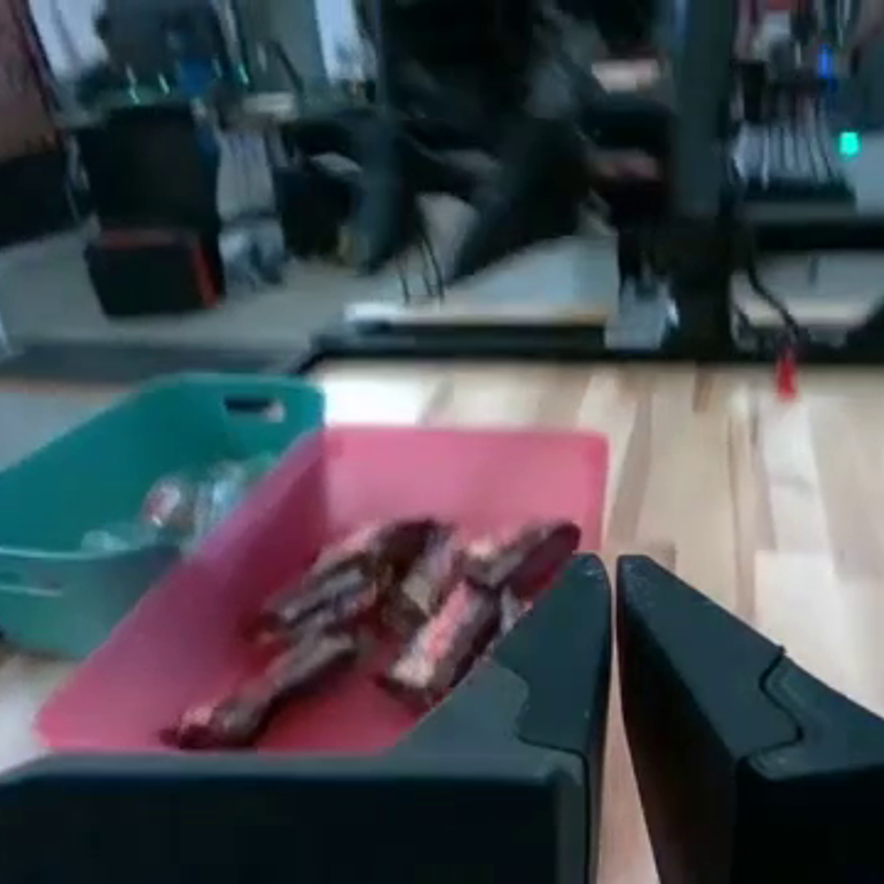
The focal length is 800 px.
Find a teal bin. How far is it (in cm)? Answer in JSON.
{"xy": [55, 590], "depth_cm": 37.1}
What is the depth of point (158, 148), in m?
3.921
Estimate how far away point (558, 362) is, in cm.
74.3
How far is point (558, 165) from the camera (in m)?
0.332
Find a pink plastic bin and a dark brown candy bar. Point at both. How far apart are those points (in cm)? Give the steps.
Pink plastic bin: pixel (492, 480), depth ≈ 48.4 cm
Dark brown candy bar: pixel (443, 649), depth ≈ 36.5 cm
Gap across the image ≈ 7.5 cm
Depth gap = 48.4 - 36.5 = 11.9 cm
Distance = sqrt(gap across the image^2 + depth gap^2) = sqrt(7.5^2 + 11.9^2) = 14.1 cm
